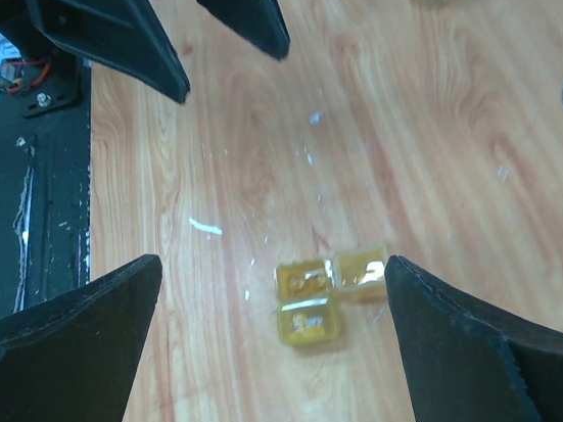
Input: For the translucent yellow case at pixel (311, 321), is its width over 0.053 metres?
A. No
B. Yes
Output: A. No
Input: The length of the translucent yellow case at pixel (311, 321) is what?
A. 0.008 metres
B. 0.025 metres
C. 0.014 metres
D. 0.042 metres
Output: D. 0.042 metres
